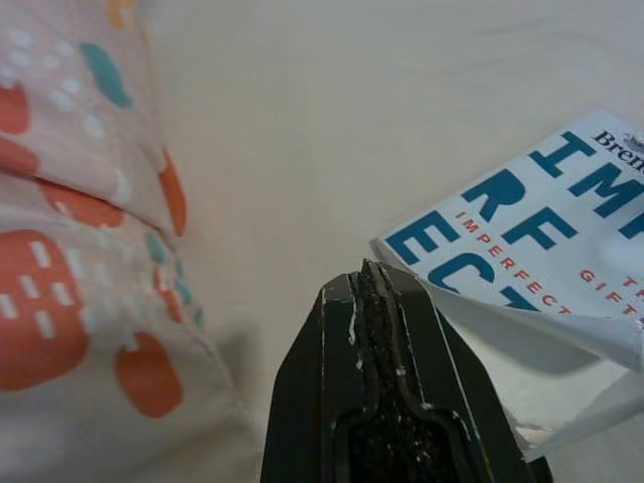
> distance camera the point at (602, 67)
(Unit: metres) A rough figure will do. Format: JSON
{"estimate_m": 0.30}
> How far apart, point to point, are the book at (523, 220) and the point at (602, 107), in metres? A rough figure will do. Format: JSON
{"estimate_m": 0.12}
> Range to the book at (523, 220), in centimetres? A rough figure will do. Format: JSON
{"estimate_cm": 24}
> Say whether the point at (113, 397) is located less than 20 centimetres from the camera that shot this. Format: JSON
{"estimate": true}
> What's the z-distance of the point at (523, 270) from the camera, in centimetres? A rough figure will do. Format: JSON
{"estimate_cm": 23}
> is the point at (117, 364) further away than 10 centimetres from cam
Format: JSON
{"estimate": true}
